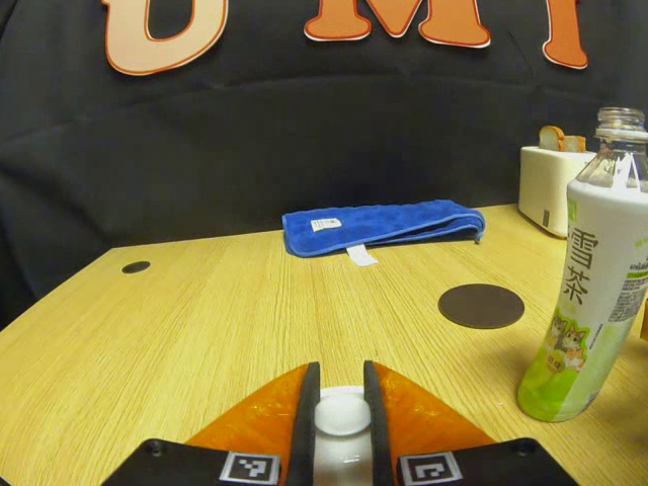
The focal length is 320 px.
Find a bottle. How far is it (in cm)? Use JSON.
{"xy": [582, 337], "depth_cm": 13.7}
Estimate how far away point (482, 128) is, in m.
0.580
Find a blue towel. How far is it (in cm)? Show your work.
Location: (321, 231)
Opposite edges: (283, 235), (482, 216)
Apparent size = sqrt((482 - 283)**2 + (235 - 216)**2) = 200 px
Real size ~ 36.0 cm
Depth = focal length * real size / apparent size = 320 * 36.0 / 200 = 57.6 cm
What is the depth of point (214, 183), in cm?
60.2
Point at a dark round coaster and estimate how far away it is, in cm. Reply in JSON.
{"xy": [479, 304], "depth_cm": 34.0}
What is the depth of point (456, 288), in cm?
38.4
